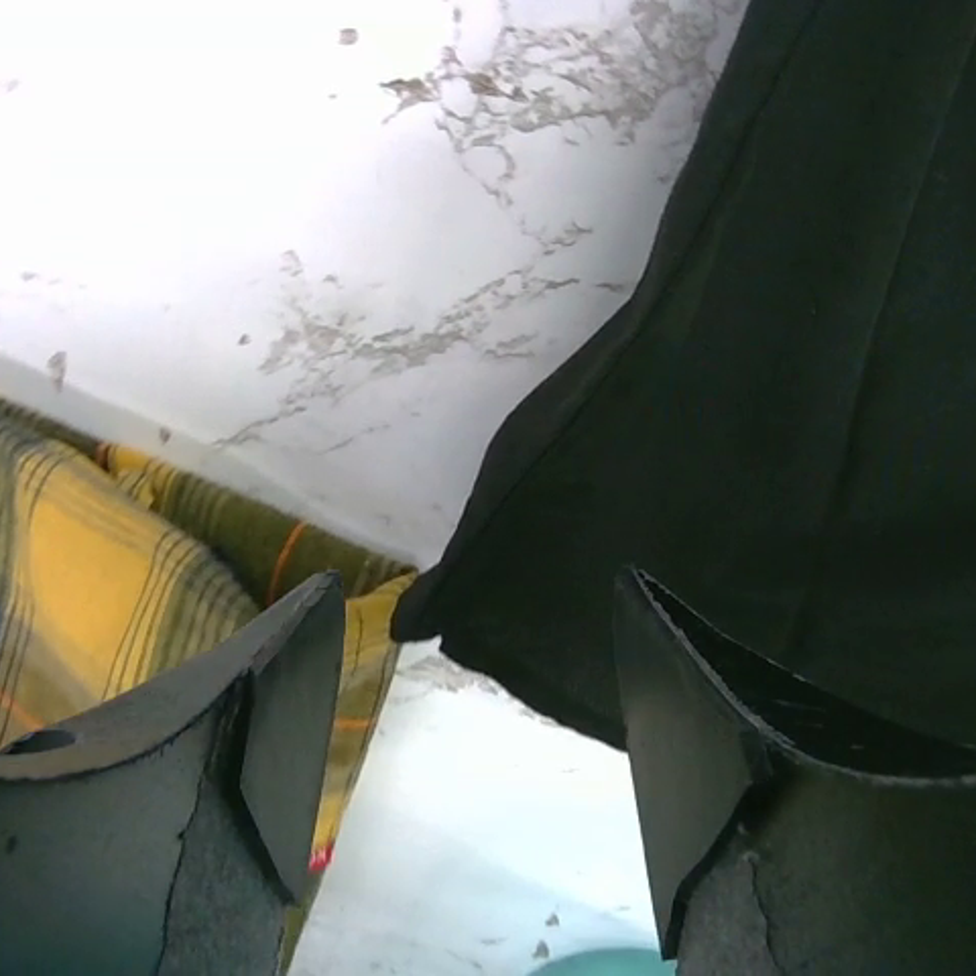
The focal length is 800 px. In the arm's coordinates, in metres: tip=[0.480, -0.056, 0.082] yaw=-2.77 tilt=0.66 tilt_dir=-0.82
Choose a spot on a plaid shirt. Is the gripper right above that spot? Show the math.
Plaid shirt: at (47, 570)
Spot straight below the gripper: (544, 503)
Error right in the picture ≈ -0.124 m
Error up in the picture ≈ -0.017 m
Picture right, in the arm's axes = (cos(yaw), sin(yaw)) = (cos(-2.77), sin(-2.77)) = (-0.932, -0.363)
Picture up, in the arm's axes = (-sin(yaw), cos(yaw)) = (0.363, -0.932)
Move = error right · picture right + error up · picture up = -0.124 · (-0.932, -0.363) + (-0.017) · (0.363, -0.932) = (0.109, 0.061) m
New position = tip + move = (0.480, -0.056) + (0.109, 0.061) = (0.589, 0.005) m
Length of the move = √(0.109² + 0.061²) = 0.125 m
Lined up (within 0.02 m)? 0.125 ≥ 0.02, so no
